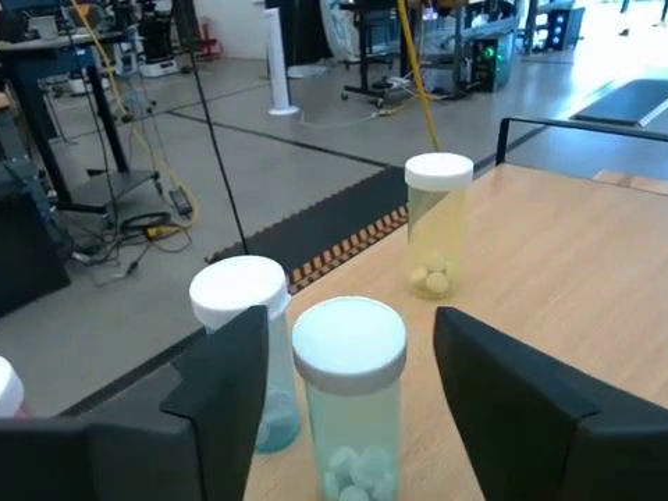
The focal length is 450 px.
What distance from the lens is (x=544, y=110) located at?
3.613 meters

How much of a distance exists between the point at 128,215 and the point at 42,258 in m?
0.608

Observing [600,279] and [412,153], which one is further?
[412,153]

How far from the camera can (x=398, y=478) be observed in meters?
0.128

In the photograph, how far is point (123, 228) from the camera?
2.234 meters

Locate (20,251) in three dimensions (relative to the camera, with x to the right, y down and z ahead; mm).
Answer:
(-1276, 2, 1743)

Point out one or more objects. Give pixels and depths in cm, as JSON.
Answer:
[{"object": "pale blue bottle", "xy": [348, 397], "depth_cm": 9.6}]

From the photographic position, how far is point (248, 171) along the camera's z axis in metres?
2.919

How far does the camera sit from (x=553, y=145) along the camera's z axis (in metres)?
3.054

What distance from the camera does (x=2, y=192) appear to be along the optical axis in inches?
65.36

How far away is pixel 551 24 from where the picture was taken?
16.446 ft

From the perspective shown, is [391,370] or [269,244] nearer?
[391,370]

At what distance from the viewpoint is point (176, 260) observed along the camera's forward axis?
205.3 centimetres

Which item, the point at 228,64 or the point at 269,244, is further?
the point at 228,64

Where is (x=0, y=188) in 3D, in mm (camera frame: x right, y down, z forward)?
(-1307, -243, 1676)

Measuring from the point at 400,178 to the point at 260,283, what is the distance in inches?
102.59

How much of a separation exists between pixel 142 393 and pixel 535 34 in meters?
5.996

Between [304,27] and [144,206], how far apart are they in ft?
9.425
